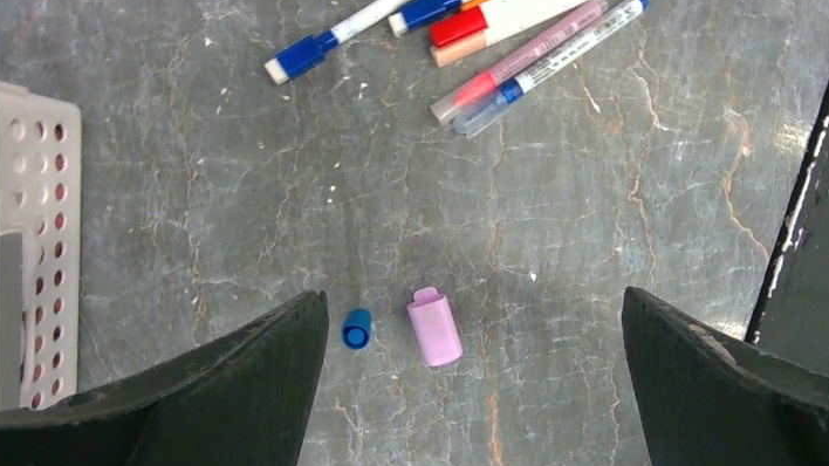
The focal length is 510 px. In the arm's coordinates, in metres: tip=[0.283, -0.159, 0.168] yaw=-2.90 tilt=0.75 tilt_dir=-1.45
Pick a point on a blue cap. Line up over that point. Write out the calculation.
Blue cap: pixel (301, 55)
Going straight down, the gripper lands at: (445, 233)
Offset right in the image: about -0.077 m
Offset up in the image: about 0.098 m
Image right, in the arm's axes = (cos(yaw), sin(yaw)) = (cos(-2.90), sin(-2.90)) = (-0.971, -0.239)
Image up, in the arm's axes = (-sin(yaw), cos(yaw)) = (0.239, -0.971)
Move = offset right * image right + offset up * image up = -0.077 * (-0.971, -0.239) + 0.098 * (0.239, -0.971) = (0.098, -0.077) m
New position = tip + move = (0.283, -0.159) + (0.098, -0.077) = (0.381, -0.236) m
Length of the move = sqrt(0.098^2 + (-0.077)^2) = 0.125 m
Lined up before the move (within 0.02 m)? 0.125 >= 0.02, so no
